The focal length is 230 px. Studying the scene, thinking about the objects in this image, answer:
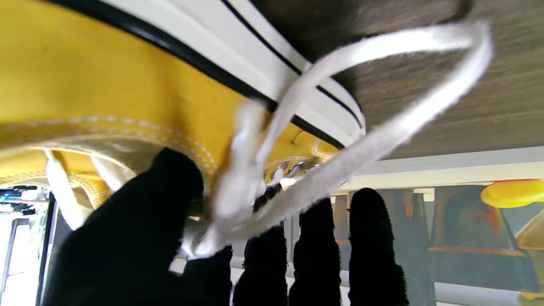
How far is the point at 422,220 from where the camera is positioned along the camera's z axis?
0.826 feet

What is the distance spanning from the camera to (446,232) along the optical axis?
238mm

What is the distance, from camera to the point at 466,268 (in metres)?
0.224

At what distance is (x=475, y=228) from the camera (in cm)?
22.5

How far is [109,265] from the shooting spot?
53 mm

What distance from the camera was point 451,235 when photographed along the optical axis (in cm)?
23.5

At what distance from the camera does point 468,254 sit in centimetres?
22.5

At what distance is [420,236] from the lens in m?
0.251
